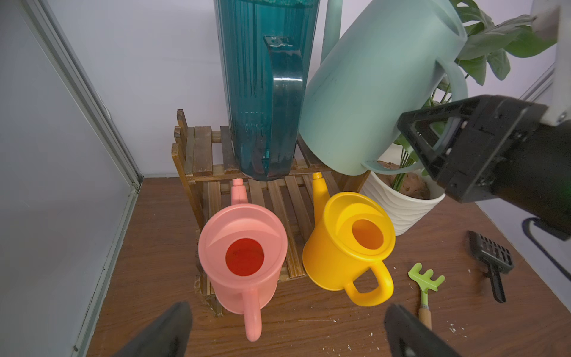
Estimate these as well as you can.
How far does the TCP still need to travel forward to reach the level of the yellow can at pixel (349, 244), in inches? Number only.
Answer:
4.9
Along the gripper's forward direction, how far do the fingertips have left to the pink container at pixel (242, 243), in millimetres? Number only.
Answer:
116
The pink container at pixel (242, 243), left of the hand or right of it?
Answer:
left
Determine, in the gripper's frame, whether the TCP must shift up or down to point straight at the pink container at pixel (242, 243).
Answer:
down
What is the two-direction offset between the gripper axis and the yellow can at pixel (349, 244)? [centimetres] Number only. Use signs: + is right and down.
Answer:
(+7.7, +7.3)
